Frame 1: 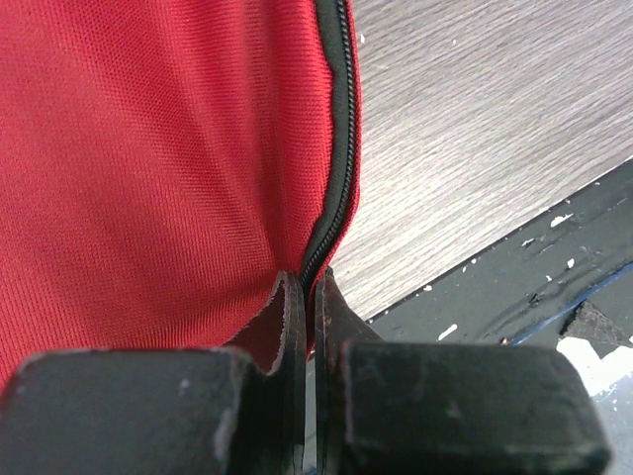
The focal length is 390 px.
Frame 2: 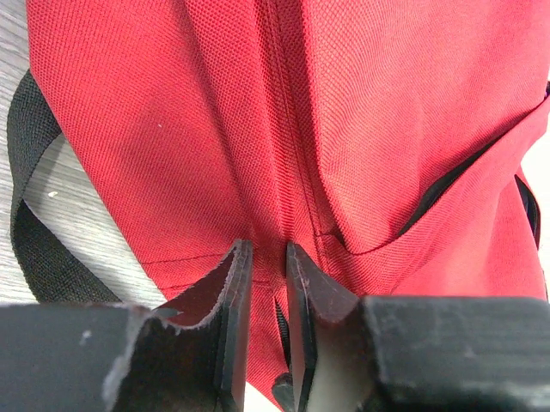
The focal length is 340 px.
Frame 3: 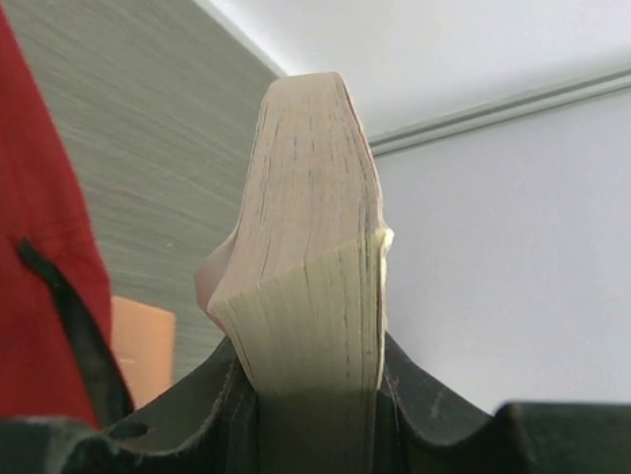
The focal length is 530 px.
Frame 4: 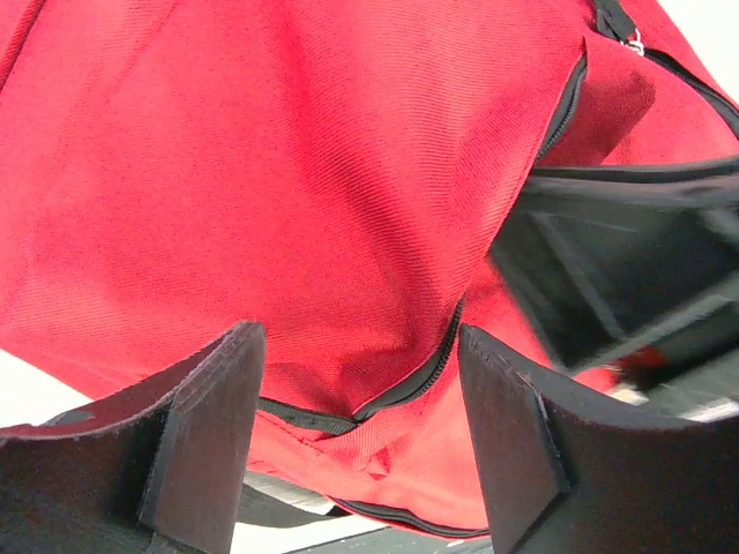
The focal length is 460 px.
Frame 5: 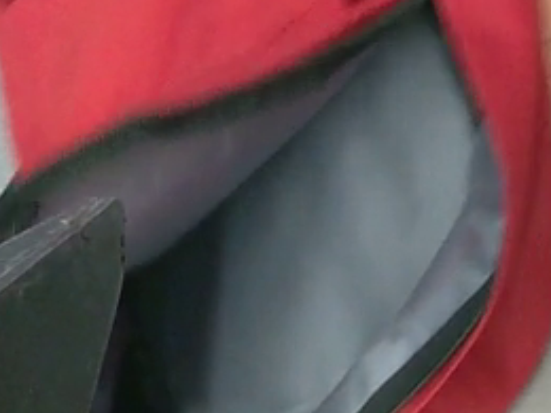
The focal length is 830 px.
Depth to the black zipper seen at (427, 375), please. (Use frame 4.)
18 cm
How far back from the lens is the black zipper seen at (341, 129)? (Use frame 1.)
12 cm
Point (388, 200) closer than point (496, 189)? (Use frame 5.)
no
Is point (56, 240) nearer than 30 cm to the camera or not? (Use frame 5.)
yes
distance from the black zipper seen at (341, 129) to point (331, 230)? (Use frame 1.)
3 cm
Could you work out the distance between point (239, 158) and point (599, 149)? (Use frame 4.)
16 cm
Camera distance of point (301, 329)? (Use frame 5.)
41 cm
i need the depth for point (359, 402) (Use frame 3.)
10 cm
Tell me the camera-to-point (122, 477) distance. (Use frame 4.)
6 cm
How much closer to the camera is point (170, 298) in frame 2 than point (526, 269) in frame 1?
5 cm
